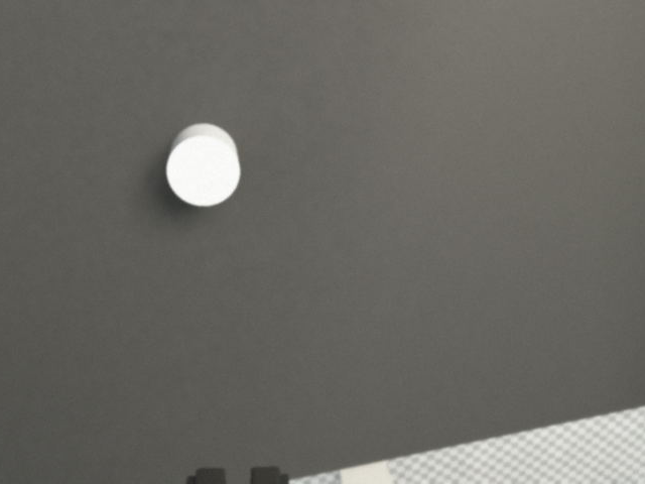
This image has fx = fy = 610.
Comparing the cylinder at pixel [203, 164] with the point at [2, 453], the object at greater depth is the point at [2, 453].
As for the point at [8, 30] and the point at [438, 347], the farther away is the point at [438, 347].
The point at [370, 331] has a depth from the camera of 53 centimeters.
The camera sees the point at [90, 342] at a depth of 48 centimeters.
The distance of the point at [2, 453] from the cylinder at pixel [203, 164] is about 33 centimeters.
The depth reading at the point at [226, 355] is 51 centimeters.
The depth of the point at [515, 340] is 56 centimeters.
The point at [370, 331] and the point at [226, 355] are 13 centimeters apart.
